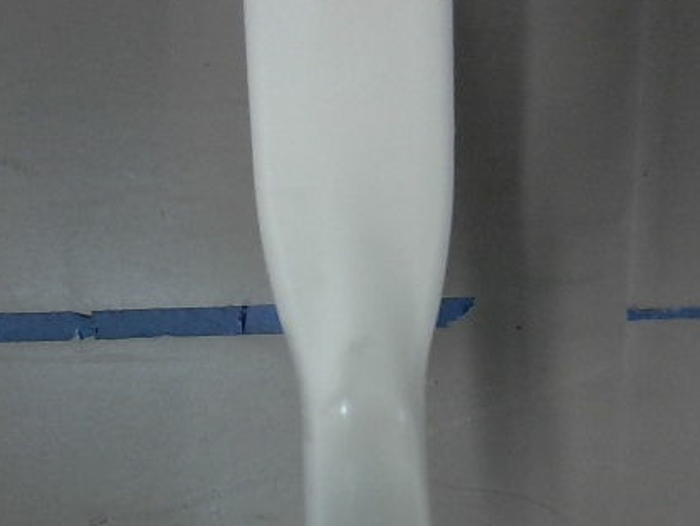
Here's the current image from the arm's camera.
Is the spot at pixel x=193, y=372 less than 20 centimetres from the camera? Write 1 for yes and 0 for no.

0

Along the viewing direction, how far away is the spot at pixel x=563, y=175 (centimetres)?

26.1 centimetres.

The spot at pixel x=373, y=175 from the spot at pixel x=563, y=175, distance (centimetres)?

13.3 centimetres.

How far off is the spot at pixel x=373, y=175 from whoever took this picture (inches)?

5.7 inches.

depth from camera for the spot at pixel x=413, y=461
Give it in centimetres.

14.3 centimetres.

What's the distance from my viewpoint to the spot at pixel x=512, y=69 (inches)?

10.1 inches.

